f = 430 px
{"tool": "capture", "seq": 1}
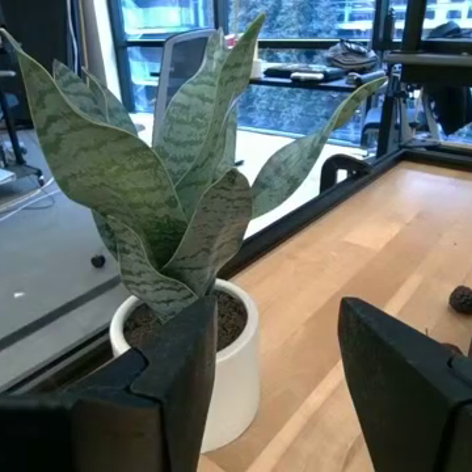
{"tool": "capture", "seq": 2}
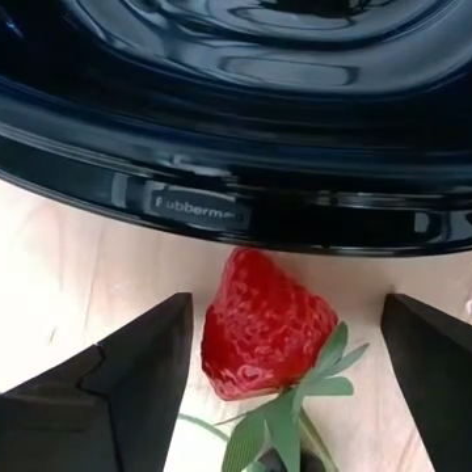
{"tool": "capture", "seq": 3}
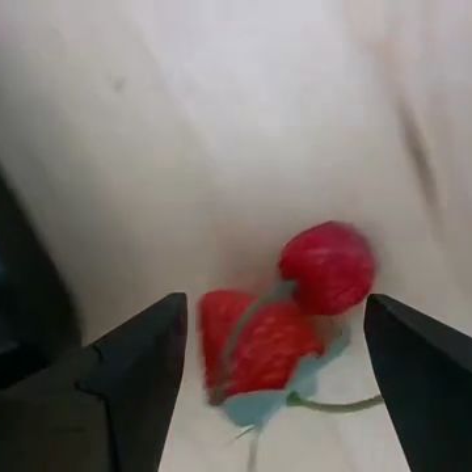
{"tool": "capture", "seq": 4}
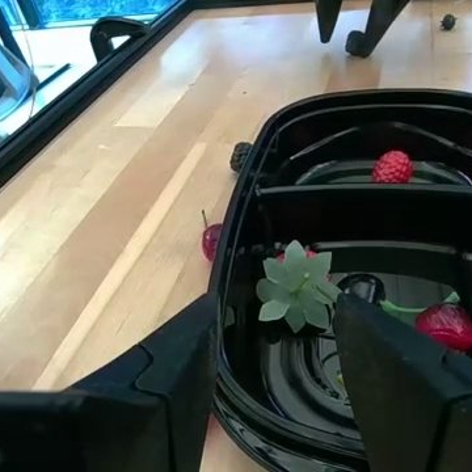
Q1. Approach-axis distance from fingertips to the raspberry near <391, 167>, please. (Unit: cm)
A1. Approx. 17.3 cm.

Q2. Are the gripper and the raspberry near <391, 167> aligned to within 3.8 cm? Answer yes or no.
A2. No.

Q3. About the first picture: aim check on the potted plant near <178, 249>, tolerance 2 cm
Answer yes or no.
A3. No.

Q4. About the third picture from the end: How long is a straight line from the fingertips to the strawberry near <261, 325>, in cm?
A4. Approx. 1.9 cm.

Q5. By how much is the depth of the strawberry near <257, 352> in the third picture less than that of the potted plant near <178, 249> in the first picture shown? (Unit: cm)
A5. 10.8 cm.

